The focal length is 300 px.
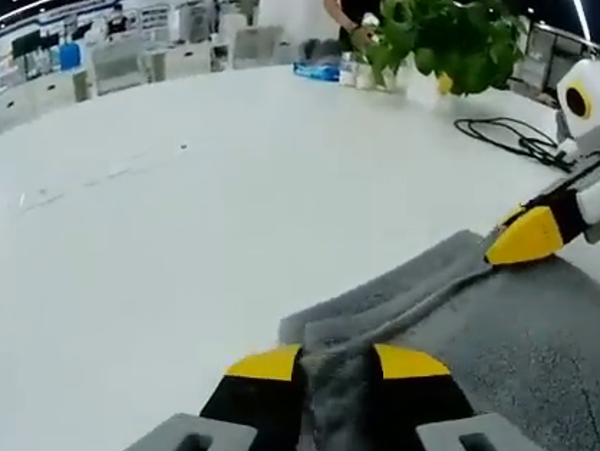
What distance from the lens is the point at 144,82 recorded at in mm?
2059

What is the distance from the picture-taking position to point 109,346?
0.14 meters

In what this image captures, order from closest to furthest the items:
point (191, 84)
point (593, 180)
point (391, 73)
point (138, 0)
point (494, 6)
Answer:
point (593, 180) < point (494, 6) < point (391, 73) < point (191, 84) < point (138, 0)

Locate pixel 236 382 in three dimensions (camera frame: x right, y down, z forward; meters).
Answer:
(-0.021, 0.048, 0.084)

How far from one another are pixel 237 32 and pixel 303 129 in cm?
244.5

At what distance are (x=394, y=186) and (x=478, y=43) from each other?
1.343ft

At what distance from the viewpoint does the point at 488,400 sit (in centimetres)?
9.0

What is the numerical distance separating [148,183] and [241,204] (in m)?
0.12

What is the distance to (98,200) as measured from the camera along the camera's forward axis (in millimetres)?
265

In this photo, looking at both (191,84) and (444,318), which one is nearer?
(444,318)

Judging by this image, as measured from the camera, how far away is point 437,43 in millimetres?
468

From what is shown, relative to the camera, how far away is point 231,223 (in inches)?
9.54

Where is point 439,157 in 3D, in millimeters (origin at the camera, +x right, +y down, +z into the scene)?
(186, -91, 370)

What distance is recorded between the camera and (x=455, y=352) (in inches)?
4.52

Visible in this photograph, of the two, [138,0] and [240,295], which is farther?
[138,0]

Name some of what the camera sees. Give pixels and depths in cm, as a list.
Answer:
- white round table [160, 233]: 22.9 cm
- potted green plant [454, 40]: 44.9 cm

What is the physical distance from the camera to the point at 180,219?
0.24m

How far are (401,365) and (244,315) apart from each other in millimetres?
107
